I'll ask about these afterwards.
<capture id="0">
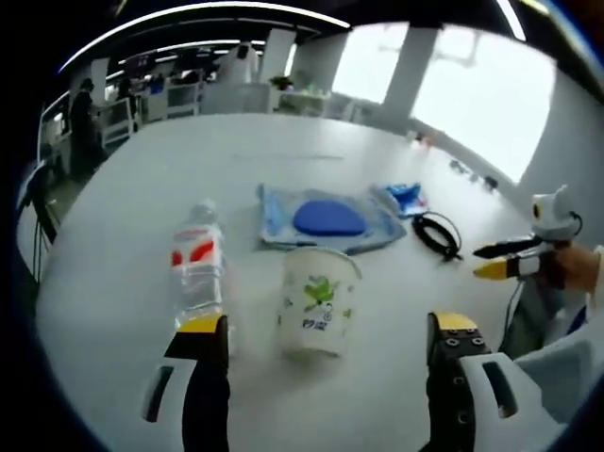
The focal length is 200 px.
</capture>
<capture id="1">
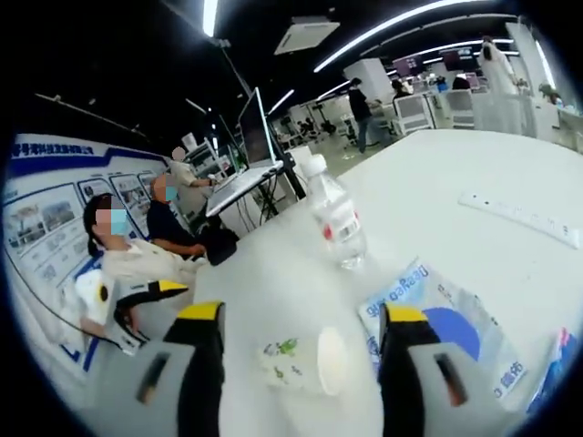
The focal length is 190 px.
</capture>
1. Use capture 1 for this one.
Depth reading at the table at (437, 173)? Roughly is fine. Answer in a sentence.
Measured from the camera, the table at (437, 173) is 391 millimetres away.
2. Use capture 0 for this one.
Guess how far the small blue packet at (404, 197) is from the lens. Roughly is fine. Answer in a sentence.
The small blue packet at (404, 197) has a depth from the camera of 405 millimetres.
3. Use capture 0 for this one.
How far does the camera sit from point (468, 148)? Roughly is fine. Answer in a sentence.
Point (468, 148) appears at a camera distance of 1862 millimetres.
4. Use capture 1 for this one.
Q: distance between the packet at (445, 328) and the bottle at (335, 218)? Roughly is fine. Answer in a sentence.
The vector from the packet at (445, 328) to the bottle at (335, 218) has a length of 189 millimetres.
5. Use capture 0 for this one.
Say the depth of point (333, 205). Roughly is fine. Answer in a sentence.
The camera sees point (333, 205) at a depth of 318 millimetres.
